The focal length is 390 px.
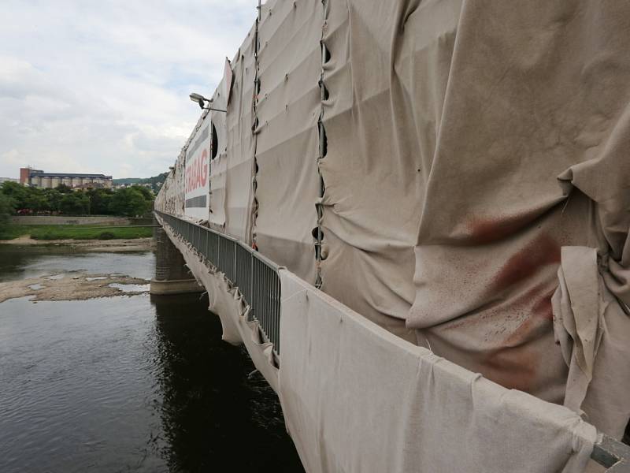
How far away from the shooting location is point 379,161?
311 centimetres

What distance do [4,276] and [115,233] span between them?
3074cm

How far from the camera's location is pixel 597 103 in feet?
5.14

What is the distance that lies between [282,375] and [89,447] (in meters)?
9.64

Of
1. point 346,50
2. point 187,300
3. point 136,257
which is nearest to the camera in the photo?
point 346,50

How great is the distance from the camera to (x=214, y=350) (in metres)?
16.7

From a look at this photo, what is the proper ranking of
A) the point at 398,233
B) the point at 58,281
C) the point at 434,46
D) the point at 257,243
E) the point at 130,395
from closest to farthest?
the point at 434,46 < the point at 398,233 < the point at 257,243 < the point at 130,395 < the point at 58,281

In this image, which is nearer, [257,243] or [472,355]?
[472,355]

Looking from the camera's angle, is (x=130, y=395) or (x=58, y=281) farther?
(x=58, y=281)

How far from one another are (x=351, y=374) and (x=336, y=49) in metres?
3.17

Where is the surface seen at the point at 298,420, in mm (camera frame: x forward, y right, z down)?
(2891, -121, 1379)

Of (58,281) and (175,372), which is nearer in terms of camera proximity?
(175,372)

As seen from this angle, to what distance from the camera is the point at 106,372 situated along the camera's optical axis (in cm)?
1407

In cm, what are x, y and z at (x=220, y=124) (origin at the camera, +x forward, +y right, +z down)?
(1071, -264, -312)

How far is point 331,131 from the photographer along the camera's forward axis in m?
3.87

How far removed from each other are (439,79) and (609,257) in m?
1.29

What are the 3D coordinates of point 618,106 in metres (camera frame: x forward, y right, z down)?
(1.50, 1.18, -0.51)

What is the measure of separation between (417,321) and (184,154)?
2134 cm

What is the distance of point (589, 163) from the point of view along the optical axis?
1.49m

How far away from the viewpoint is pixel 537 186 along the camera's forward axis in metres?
1.80

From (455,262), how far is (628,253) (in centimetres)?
82

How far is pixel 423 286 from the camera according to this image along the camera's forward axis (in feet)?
7.41

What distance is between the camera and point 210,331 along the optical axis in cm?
1927
